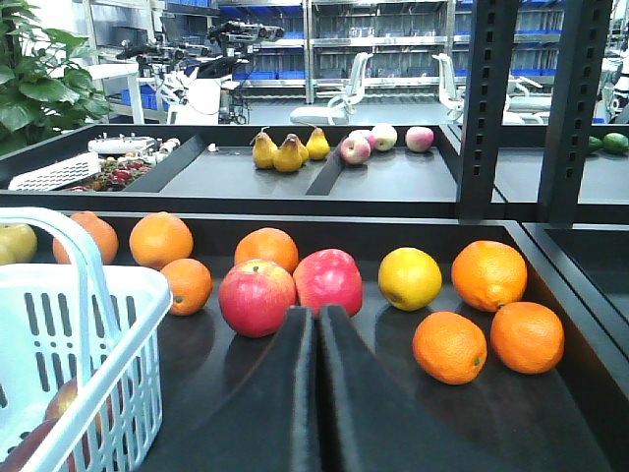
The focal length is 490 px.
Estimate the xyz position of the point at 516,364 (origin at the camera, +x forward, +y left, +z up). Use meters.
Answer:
(0.512, -0.211, -0.148)

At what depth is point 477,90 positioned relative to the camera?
28.24 inches

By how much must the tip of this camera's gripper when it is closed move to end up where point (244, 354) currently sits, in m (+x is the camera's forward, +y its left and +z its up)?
(0.447, 0.080, -0.124)

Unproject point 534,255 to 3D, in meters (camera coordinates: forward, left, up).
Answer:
(0.652, -0.293, -0.044)

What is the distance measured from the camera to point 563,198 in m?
0.749

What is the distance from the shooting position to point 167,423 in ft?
1.546

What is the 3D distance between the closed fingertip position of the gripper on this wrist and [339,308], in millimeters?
11

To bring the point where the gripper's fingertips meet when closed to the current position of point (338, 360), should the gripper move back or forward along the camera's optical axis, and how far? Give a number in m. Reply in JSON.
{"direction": "back", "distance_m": 0.030}

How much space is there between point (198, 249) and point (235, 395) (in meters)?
0.766

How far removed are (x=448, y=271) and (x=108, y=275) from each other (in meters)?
0.503

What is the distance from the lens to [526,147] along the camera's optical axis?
4.760 feet

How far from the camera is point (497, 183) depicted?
3.074ft

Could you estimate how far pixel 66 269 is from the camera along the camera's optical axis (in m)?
0.450

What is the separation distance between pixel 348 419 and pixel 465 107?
0.744m

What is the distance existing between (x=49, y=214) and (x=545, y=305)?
1.697 feet

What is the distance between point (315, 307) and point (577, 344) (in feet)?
0.911

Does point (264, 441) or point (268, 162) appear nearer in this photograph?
point (264, 441)

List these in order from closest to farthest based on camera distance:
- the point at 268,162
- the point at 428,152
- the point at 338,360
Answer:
the point at 338,360 < the point at 268,162 < the point at 428,152

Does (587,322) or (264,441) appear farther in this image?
(587,322)

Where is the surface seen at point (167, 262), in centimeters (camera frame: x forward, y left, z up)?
(73.4, 21.9, -6.1)

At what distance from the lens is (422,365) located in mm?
512

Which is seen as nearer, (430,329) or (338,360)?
(338,360)

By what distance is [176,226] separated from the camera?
2.456 feet

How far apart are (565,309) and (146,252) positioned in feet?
1.826

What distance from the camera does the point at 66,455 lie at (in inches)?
10.63

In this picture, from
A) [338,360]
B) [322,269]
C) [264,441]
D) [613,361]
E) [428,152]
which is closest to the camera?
[264,441]

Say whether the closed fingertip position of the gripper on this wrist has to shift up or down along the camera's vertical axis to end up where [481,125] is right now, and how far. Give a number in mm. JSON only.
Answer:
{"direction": "up", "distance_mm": 174}
